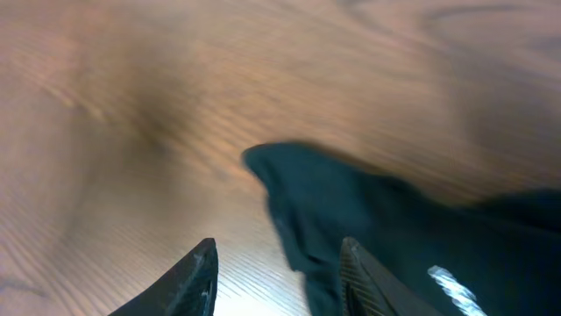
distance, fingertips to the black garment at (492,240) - 0.211 meters
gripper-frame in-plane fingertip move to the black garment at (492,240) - 0.167 meters right, 0.080 meters down
